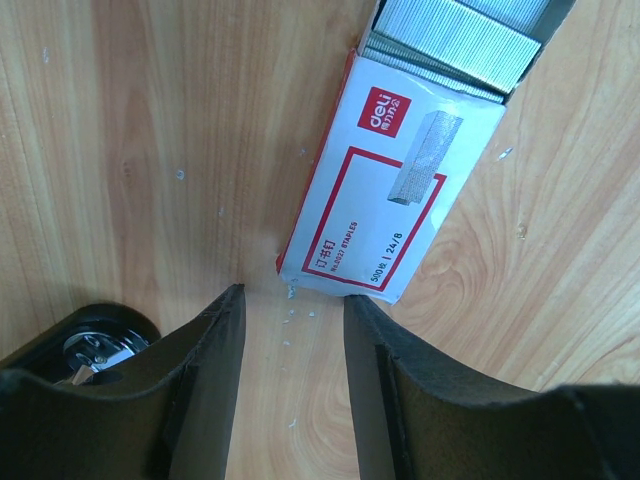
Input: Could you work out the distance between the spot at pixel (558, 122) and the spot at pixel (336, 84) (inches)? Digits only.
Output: 2.4
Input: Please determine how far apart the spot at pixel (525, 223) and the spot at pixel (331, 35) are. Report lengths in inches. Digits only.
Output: 3.2
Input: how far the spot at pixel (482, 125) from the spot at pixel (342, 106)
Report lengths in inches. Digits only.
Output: 1.3
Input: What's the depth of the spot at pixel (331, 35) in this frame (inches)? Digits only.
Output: 4.2
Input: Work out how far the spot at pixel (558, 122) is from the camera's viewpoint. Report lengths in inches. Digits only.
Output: 4.6
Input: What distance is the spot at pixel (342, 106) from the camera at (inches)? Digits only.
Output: 4.1
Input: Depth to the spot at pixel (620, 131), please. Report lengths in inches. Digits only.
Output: 4.7
